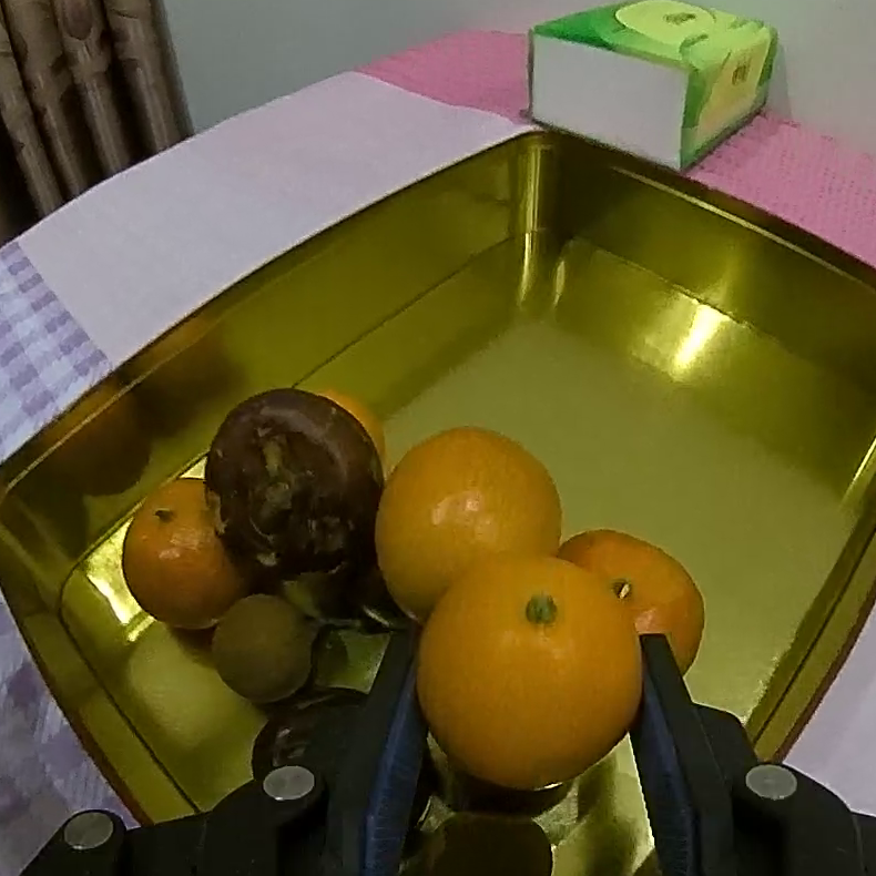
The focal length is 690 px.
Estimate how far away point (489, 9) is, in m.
0.45
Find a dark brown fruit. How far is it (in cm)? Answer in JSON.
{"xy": [294, 474], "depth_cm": 13.2}
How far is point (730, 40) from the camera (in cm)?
29.7
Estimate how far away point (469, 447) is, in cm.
12.9
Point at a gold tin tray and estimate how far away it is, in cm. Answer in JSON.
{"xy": [731, 394], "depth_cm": 21.9}
